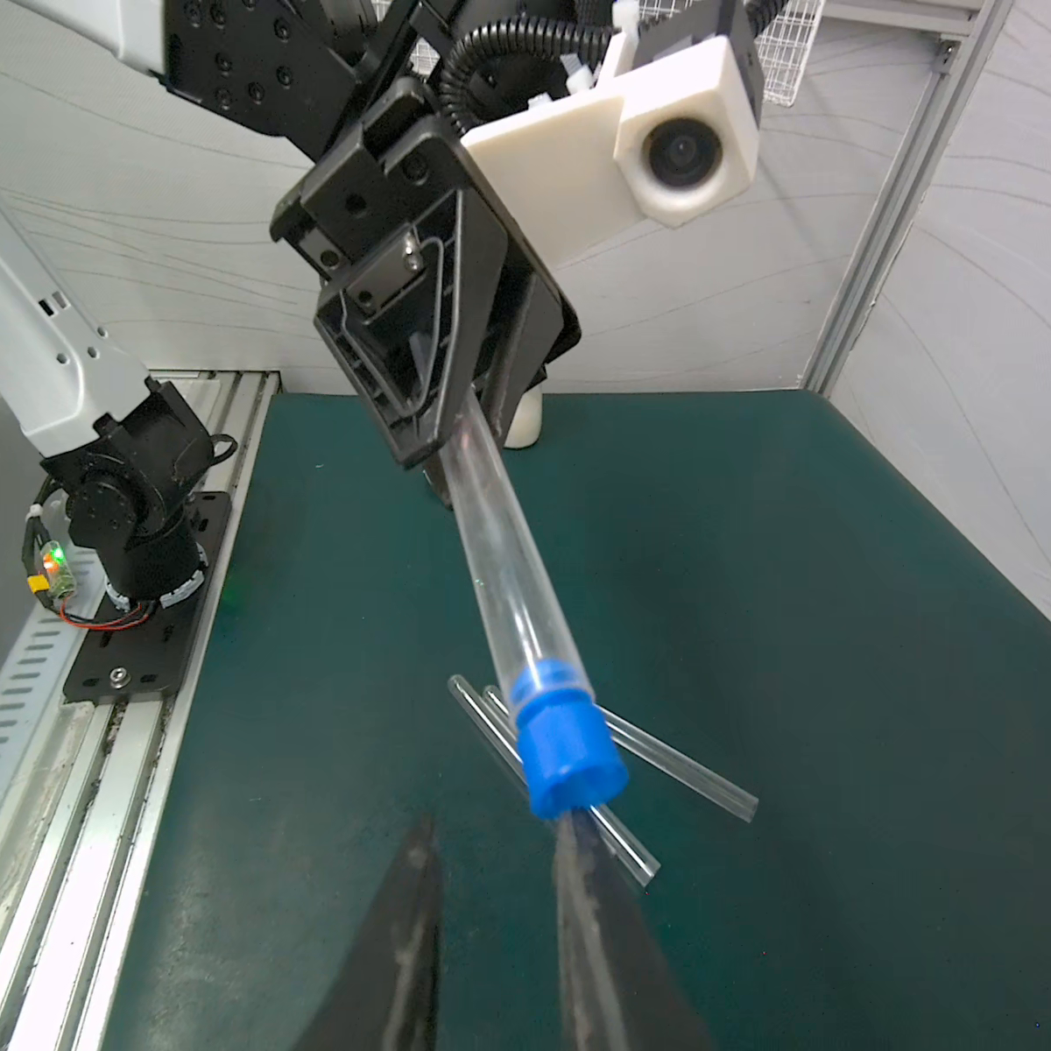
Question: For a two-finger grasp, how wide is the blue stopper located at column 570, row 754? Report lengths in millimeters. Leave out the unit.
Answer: 15

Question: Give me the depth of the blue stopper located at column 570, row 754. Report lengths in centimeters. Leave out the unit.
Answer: 9.0

